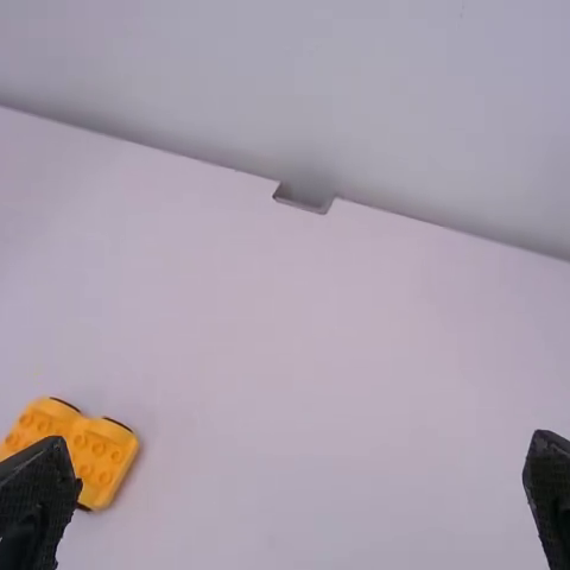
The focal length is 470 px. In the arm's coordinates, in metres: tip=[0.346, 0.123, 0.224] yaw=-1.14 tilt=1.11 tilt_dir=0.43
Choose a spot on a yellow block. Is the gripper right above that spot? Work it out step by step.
Yellow block: pixel (102, 445)
Where the gripper would land: below the image
Offset right in the image ≈ -0.142 m
Offset up in the image ≈ 0.085 m
Image right, in the arm's axes = (cos(yaw), sin(yaw)) = (cos(-1.14), sin(-1.14)) = (0.418, -0.909)
Image up, in the arm's axes = (-sin(yaw), cos(yaw)) = (0.909, 0.418)
Move = offset right · image right + offset up · image up = -0.142 · (0.418, -0.909) + 0.085 · (0.909, 0.418) = (0.018, 0.165) m
Target = tip + move = (0.346, 0.123) + (0.018, 0.165) = (0.364, 0.288) m
Distance to move = √(0.018² + 0.165²) = 0.166 m
Lined up (within 0.02 m)? 0.166 ≥ 0.02, so no
